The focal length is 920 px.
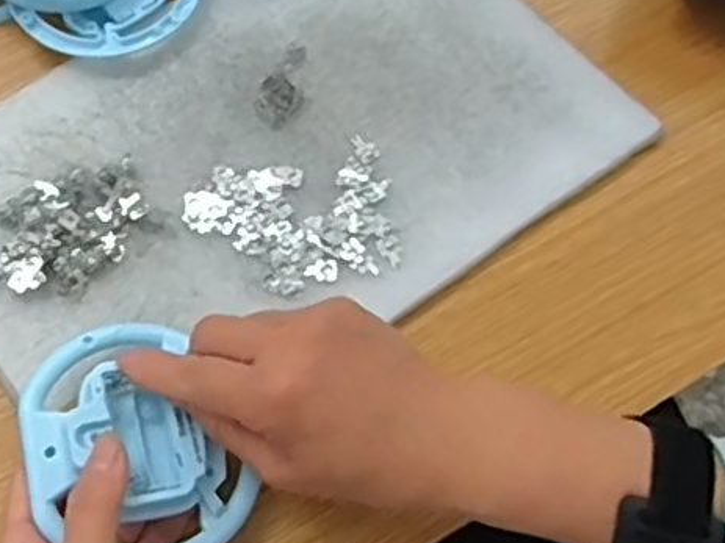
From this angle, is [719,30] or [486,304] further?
[719,30]

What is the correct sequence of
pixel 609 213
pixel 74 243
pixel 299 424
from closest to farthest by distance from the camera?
pixel 299 424 < pixel 74 243 < pixel 609 213

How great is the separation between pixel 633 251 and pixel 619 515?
0.16 meters

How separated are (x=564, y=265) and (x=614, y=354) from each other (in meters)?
0.05

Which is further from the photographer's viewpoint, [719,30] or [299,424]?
[719,30]

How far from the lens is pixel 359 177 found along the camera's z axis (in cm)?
45.9

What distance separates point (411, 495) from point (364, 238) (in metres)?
0.14

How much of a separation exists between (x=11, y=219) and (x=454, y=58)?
24.2 centimetres

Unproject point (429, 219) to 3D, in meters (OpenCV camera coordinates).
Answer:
(0.031, -0.026, 0.455)

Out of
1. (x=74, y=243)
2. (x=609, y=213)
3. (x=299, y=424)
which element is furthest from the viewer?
(x=609, y=213)

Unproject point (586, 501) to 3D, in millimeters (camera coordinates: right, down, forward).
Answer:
(78, 81, 350)

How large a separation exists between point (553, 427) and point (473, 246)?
122 mm

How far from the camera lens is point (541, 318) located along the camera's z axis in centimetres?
45.0

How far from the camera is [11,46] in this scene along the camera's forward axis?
1.546 feet

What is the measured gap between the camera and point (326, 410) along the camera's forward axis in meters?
0.33

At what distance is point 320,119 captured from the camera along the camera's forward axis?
0.47 m

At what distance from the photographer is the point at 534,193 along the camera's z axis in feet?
1.53

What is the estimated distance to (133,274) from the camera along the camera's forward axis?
428 mm

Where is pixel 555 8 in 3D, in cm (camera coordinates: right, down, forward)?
(10.7, -15.0, 53.3)

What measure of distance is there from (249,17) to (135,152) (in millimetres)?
101

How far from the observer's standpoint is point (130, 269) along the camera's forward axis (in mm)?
428

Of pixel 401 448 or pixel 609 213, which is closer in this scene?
pixel 401 448

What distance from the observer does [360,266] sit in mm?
442
